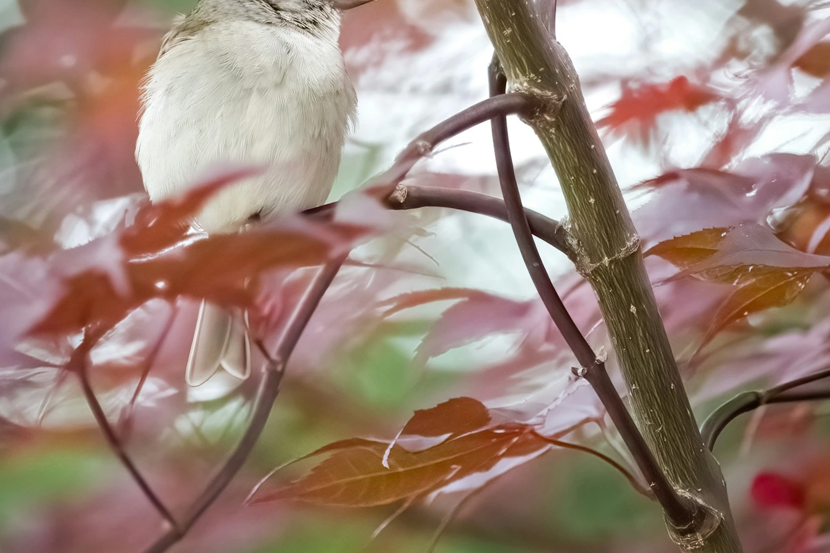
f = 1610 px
- camera-to-orange leaf at (405, 469) distance (cm): 43.8
- straight-line distance the orange leaf at (405, 469) to the spot at pixel (514, 15) (cm): 12.8
- the spot at pixel (663, 423) ↔ the spot at pixel (531, 42) distance (cm): 10.8
- the spot at pixel (514, 15) distance from lens (cm): 41.2
